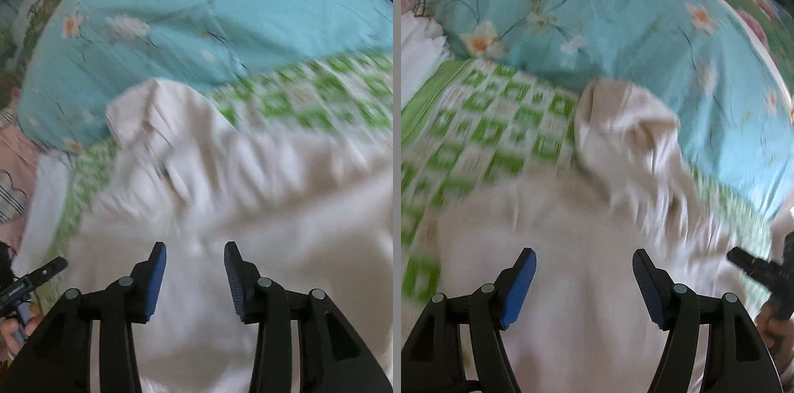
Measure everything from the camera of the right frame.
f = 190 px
Question: From the camera, how far is the green-and-white checked sheet at (473, 130)? Roughly is fine.
Answer: Approx. 19 centimetres.

Question: Which of the two, point (638, 342) or point (643, 224), is further from the camera?
Answer: Point (643, 224).

Question: Can you estimate how far the green-and-white checked sheet at (473, 130) is from point (504, 88)? Roughly is fine.
Answer: Approx. 9 centimetres.

Question: Tell me the distance from the viewpoint to point (504, 88). Roughly is fine.
Answer: Approx. 23 centimetres.

